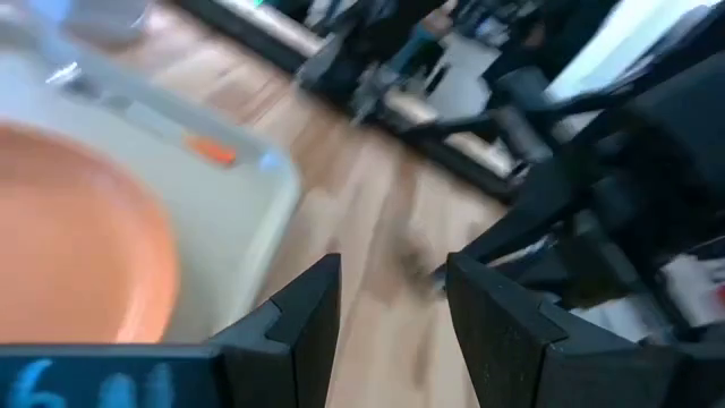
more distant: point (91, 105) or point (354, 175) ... point (354, 175)
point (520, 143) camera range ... 8.6 inches
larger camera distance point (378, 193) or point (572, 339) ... point (378, 193)
